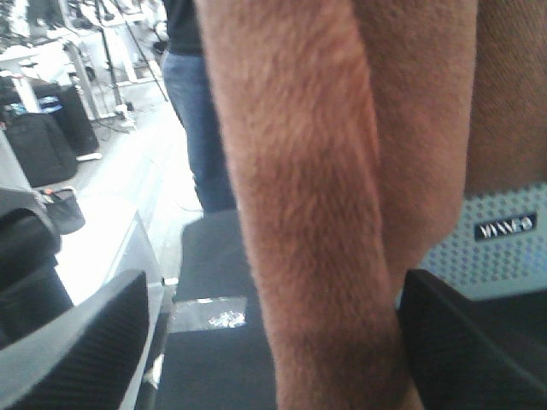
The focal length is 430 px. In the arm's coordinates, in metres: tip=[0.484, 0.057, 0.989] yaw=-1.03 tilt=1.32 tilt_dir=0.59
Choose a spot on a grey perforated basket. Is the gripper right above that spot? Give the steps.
Grey perforated basket: pixel (504, 264)
Where the gripper would land: below the picture
Offset right in the picture ≈ 0.185 m
Offset up in the picture ≈ 0.207 m
Picture right, in the arm's axes = (cos(yaw), sin(yaw)) = (cos(-1.03), sin(-1.03)) = (0.515, -0.857)
Picture up, in the arm's axes = (-sin(yaw), cos(yaw)) = (0.857, 0.515)
Move = offset right · picture right + offset up · picture up = 0.185 · (0.515, -0.857) + 0.207 · (0.857, 0.515) = (0.273, -0.052) m
Target = tip + move = (0.484, 0.057) + (0.273, -0.052) = (0.757, 0.005) m
Distance to move = √(0.273² + (-0.052)²) = 0.278 m
Lined up (within 0.02 m)? 0.278 ≥ 0.02, so no
